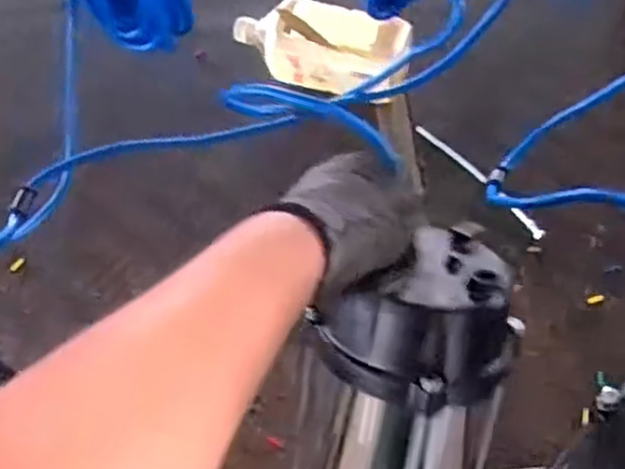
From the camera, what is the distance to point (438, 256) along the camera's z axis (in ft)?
1.482

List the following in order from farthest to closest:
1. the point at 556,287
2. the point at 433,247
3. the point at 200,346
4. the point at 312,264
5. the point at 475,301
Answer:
the point at 556,287, the point at 433,247, the point at 475,301, the point at 312,264, the point at 200,346

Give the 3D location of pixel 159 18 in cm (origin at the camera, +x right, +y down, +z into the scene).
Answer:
(-10.9, -15.4, 50.5)

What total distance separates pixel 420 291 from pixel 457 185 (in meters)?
0.387

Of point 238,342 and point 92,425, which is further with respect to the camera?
point 238,342

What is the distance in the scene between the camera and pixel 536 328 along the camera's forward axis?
70.4 cm

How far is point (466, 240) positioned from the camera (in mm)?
474

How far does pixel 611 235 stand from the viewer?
0.727 meters

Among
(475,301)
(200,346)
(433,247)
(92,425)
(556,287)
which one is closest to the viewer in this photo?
(92,425)

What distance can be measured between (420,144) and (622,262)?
0.251m

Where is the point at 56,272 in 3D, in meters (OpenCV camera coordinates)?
(-0.280, 0.041, 0.777)

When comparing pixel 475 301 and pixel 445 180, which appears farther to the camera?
pixel 445 180

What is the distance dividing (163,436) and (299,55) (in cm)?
61.9

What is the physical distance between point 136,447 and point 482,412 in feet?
0.933

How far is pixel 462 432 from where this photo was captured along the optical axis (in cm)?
46.7

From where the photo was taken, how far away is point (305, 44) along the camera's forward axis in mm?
808

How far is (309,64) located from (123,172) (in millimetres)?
245

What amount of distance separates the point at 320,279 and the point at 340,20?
529 mm

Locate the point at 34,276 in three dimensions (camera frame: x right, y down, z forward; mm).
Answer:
(-299, 45, 762)

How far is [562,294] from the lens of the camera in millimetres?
711

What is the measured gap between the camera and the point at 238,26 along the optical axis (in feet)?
2.851

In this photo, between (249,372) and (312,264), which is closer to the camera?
(249,372)

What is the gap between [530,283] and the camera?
2.346 feet
